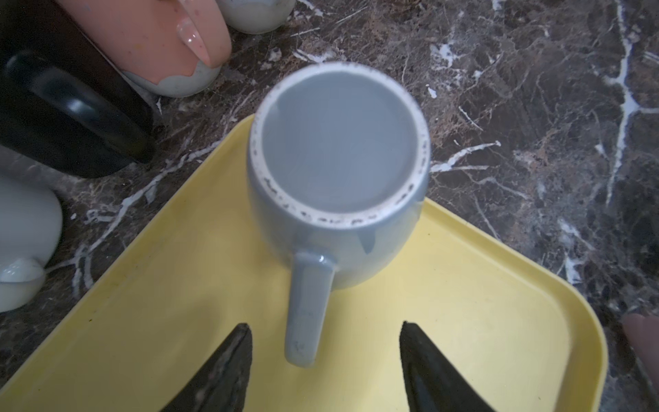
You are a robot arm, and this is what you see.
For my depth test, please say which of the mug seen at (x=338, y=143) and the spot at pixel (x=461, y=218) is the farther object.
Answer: spot at pixel (x=461, y=218)
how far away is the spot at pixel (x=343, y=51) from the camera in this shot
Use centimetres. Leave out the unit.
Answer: 21.8
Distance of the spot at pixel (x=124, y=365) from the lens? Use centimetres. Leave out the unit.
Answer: 13.7
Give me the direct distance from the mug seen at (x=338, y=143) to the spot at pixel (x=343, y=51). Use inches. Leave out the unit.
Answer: 7.5
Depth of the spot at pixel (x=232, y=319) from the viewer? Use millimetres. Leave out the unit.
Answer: 145
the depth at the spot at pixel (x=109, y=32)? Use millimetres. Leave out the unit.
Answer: 139
